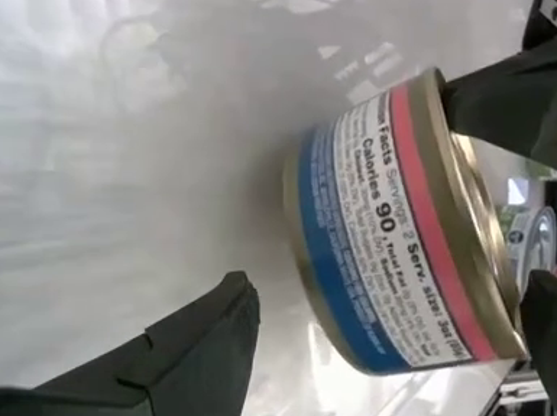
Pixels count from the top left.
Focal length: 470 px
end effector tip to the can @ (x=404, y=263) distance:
0.9 centimeters
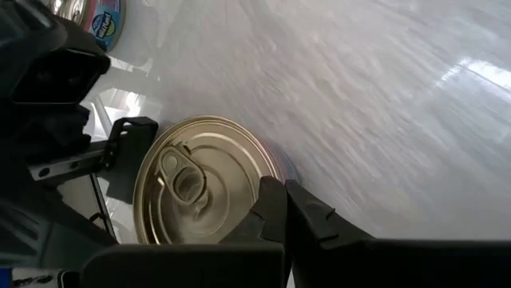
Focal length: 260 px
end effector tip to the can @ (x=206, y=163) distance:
4.6 centimeters
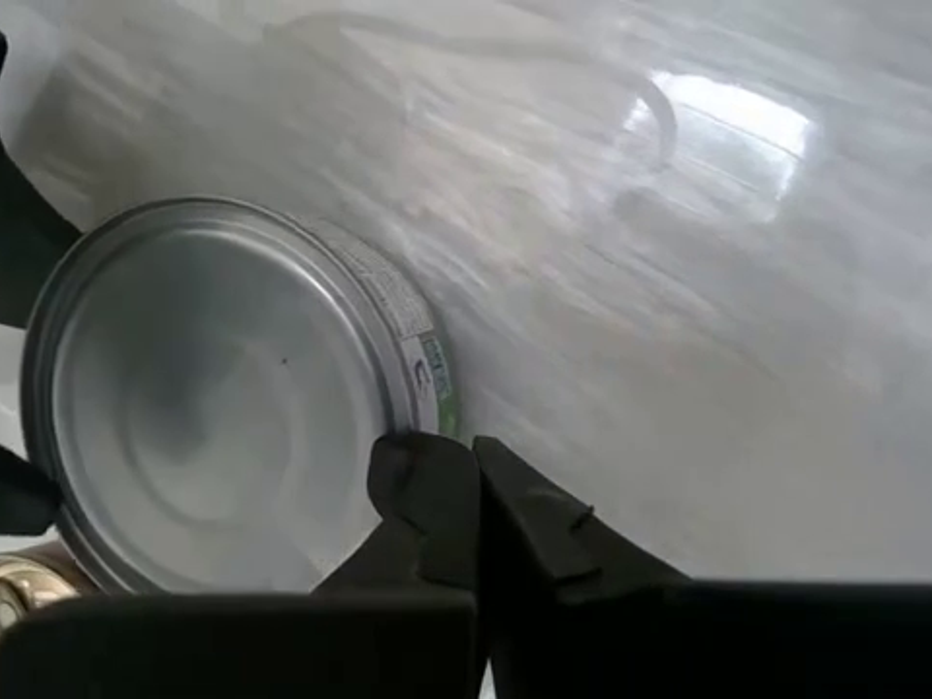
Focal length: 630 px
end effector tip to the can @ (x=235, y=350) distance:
4.7 centimeters
